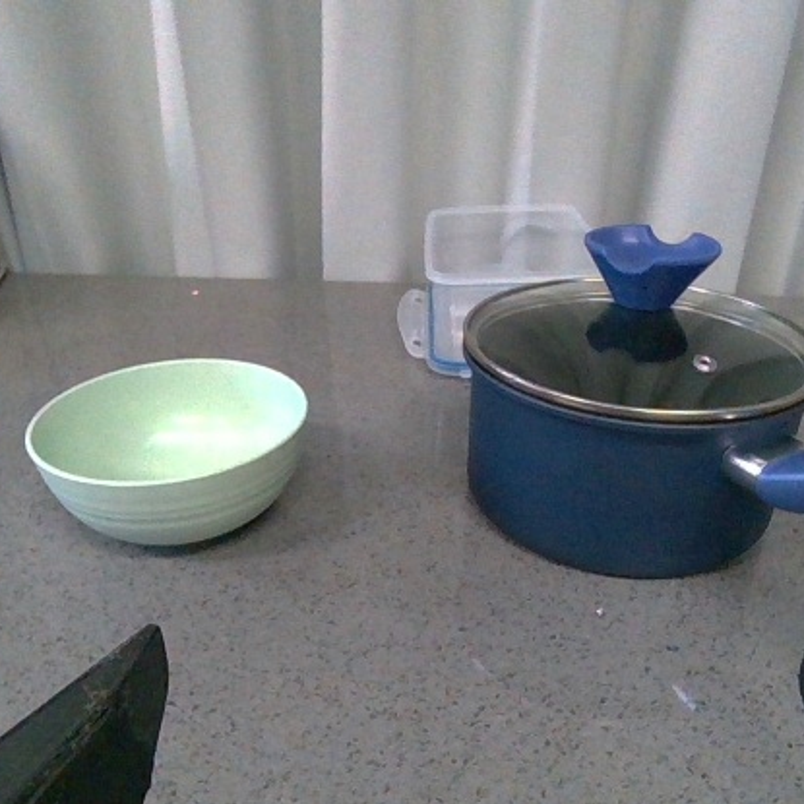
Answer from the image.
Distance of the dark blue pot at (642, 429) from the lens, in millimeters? 312 mm
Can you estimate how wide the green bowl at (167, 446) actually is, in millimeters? 124 mm
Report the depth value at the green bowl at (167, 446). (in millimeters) 436 mm
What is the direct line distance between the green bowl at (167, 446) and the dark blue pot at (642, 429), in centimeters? 26.2 cm
